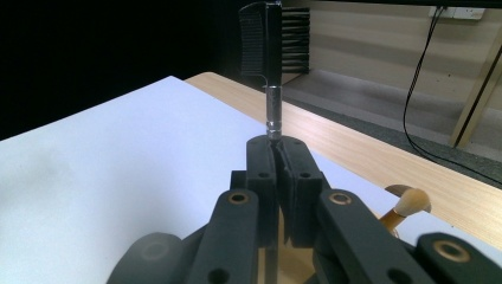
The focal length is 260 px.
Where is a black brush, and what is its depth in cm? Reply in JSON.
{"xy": [274, 26], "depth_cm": 9.3}
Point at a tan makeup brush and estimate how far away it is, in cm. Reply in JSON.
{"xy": [413, 202], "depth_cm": 11.2}
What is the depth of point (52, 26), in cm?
85.4
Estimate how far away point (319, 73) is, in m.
2.061
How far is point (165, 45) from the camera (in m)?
1.090
